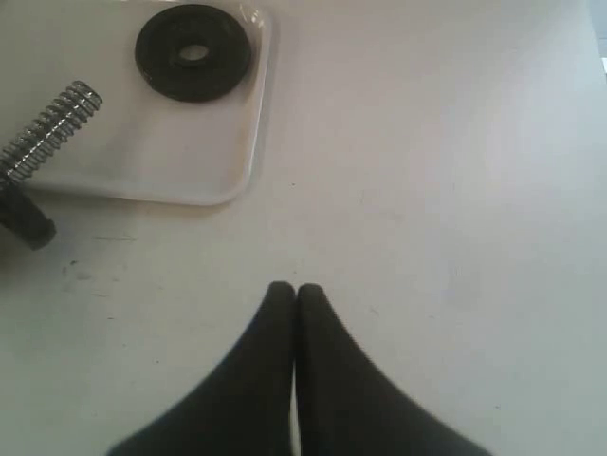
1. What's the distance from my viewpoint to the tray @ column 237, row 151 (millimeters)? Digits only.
397
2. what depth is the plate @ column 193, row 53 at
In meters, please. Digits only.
0.430
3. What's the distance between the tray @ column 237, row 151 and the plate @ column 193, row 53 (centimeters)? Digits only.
10.9
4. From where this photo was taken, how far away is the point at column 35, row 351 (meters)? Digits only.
0.335
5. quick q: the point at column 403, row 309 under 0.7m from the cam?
Yes.
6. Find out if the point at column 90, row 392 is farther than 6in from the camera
Yes.
